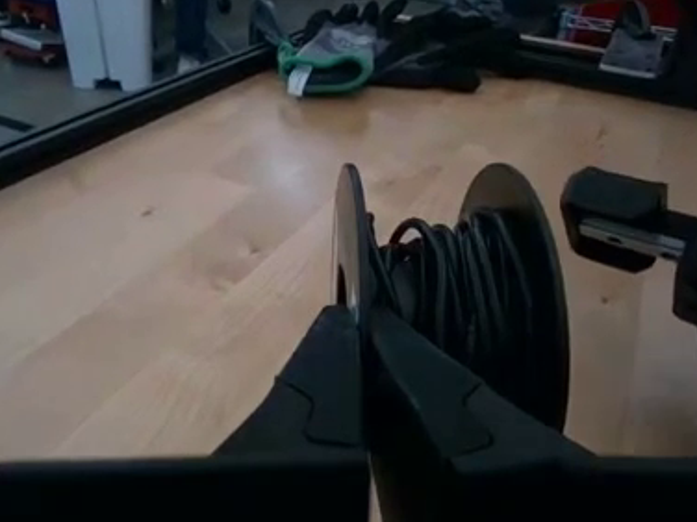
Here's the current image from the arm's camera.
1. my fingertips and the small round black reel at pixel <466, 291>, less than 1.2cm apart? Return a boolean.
False
